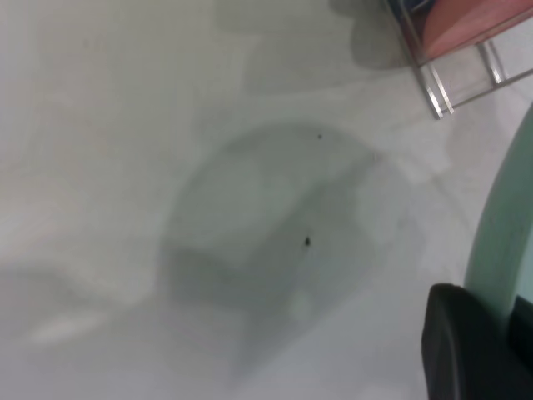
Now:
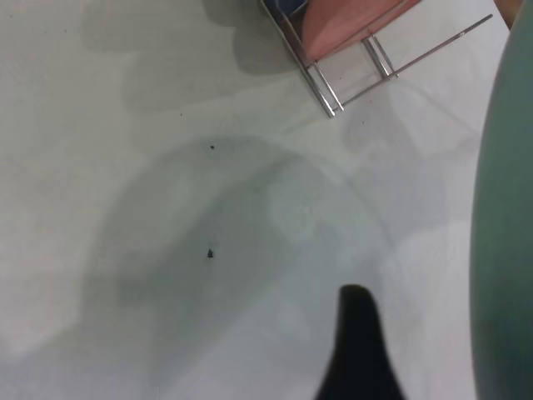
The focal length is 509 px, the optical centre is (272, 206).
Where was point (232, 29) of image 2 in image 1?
[351, 21]
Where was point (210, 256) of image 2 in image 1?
[307, 243]
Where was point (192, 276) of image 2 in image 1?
[288, 261]
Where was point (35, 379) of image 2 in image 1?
[140, 337]
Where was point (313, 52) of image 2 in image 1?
[431, 50]
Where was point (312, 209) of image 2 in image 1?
[408, 211]
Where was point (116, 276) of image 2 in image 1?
[220, 250]
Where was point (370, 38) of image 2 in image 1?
[485, 43]
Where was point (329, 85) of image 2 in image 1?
[441, 86]
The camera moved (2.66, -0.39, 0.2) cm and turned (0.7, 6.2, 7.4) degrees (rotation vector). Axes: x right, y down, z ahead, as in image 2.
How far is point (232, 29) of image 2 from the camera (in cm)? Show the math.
Match in image 1: (351, 21)
Lens distortion: small
Corrected for the turn = (351, 21) rotated by (-0.7, -6.2, -7.4) degrees = (272, 25)
Disparity in x = 272 - 232 = 40 px
Pixels from centre = 272 - 272 = 0 px
Depth = (focal length * move right - pixels from centre * move ahead) / disparity = (509 * 2.66 - 0 * 0.2) / 40 = (1353.94 - 0) / 40 = 1353.94 / 40 = 33.8 cm
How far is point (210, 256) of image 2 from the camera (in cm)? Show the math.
Match in image 1: (307, 243)
Lens distortion: small
Corrected for the turn = (307, 243) rotated by (-0.7, -6.2, -7.4) degrees = (257, 248)
Disparity in x = 257 - 210 = 47 px
Pixels from centre = 257 - 272 = -15 px
Depth = (focal length * move right - pixels from centre * move ahead) / disparity = (509 * 2.66 - (-15) * 0.2) / 47 = (1353.94 - (-3)) / 47 = 1356.94 / 47 = 28.9 cm
